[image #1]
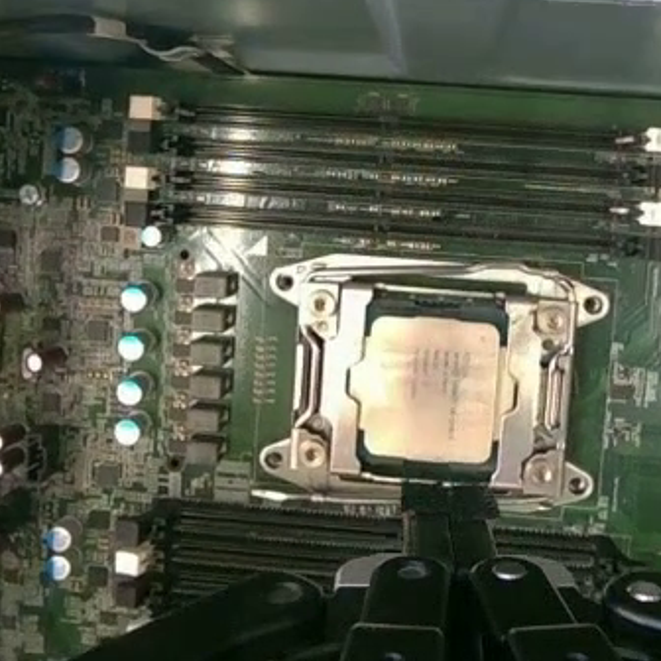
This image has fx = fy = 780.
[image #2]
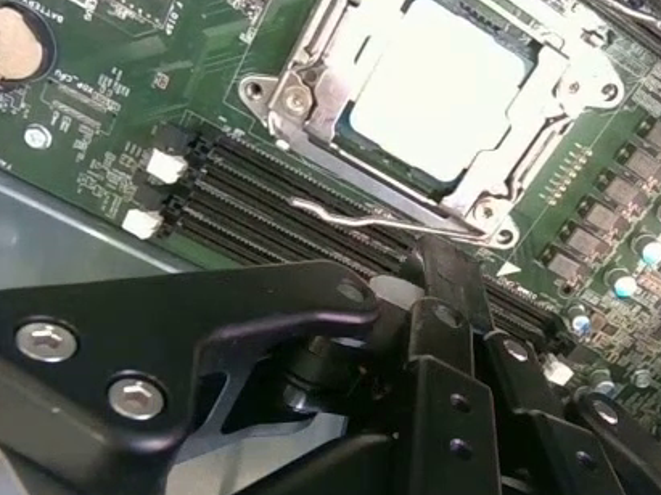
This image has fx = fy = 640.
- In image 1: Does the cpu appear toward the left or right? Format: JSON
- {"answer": "right"}
